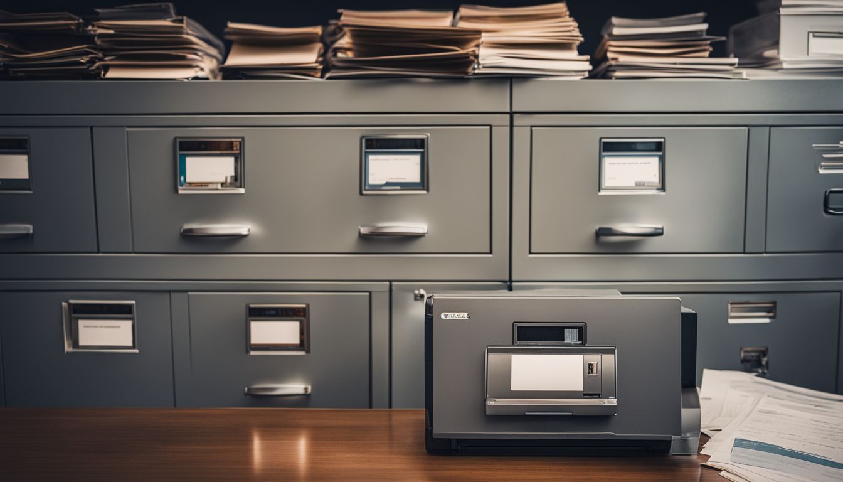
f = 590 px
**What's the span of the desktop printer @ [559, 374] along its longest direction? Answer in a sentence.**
End to end, the desktop printer @ [559, 374] spans about 0.382 meters.

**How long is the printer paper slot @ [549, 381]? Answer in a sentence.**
The estimate for the length of the printer paper slot @ [549, 381] is 0.184 meters.

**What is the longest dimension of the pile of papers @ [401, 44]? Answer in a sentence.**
Taking its longest dimension, the pile of papers @ [401, 44] measures about 0.329 meters.

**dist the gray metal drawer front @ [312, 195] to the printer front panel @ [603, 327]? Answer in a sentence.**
The straight-line distance between the gray metal drawer front @ [312, 195] and the printer front panel @ [603, 327] is 0.752 meters.

